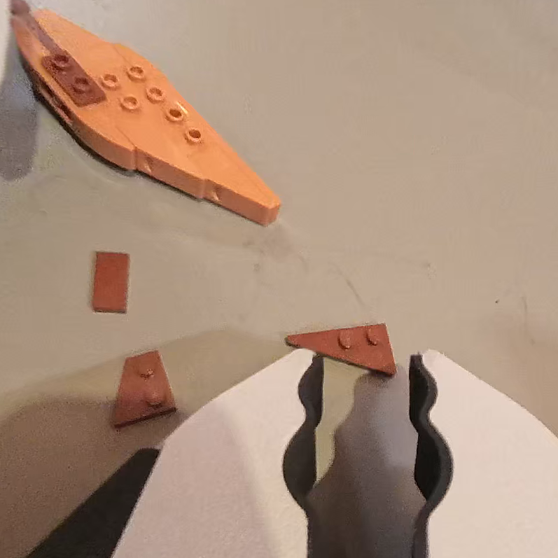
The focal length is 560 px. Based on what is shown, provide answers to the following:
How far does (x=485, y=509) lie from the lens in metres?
0.075

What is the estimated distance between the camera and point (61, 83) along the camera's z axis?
0.170 metres

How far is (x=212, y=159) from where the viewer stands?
16.9cm

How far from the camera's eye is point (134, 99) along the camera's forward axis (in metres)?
0.173

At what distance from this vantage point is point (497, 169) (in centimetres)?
18.8

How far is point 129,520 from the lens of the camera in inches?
3.14

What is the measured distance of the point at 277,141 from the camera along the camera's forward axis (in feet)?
0.607
